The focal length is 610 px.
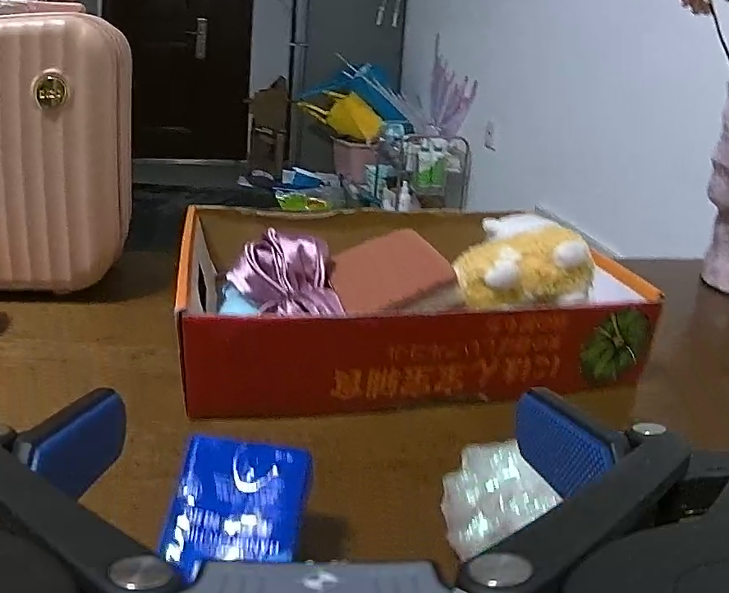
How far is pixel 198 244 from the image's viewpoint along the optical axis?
47.1 centimetres

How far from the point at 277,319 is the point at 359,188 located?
2.352m

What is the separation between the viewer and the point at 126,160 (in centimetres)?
51.7

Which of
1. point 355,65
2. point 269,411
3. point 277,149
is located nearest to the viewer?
point 269,411

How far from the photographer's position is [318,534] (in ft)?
0.916

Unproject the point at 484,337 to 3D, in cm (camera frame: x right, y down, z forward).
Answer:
(7.4, 2.5, 37.3)

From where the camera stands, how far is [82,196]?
0.445 meters

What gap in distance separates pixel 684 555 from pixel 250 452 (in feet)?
0.697

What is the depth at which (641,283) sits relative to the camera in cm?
42.9

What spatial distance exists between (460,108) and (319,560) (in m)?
2.134

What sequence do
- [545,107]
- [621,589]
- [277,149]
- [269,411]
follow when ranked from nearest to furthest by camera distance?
[621,589], [269,411], [545,107], [277,149]

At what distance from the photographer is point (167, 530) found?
22.4cm

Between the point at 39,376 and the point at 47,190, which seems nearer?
the point at 39,376

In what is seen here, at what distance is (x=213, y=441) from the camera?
25.5cm

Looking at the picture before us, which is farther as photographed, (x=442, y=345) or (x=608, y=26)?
(x=608, y=26)

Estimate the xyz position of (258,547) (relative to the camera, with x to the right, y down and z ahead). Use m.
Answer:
(-0.040, 0.098, 0.223)

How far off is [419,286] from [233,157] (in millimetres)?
4628

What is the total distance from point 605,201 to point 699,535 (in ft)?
4.547

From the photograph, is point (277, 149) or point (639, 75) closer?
point (639, 75)

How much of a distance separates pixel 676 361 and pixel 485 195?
1593mm

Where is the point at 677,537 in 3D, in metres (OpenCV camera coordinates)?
(0.039, 0.030, 0.064)

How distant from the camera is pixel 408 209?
2159 millimetres

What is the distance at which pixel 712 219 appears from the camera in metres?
0.974
